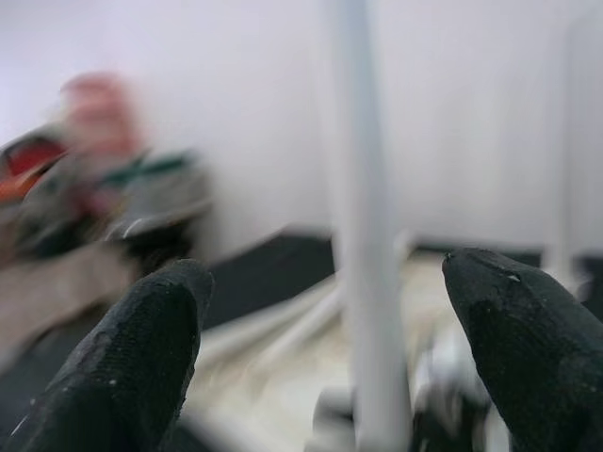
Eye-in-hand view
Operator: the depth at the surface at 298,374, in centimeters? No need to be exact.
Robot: 53
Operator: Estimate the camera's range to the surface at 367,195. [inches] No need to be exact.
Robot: 7
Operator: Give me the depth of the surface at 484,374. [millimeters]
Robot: 79
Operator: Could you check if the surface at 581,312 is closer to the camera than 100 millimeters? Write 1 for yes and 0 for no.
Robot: 1
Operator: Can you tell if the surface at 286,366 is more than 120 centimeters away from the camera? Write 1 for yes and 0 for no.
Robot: 0
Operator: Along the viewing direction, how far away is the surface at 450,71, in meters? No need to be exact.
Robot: 0.84
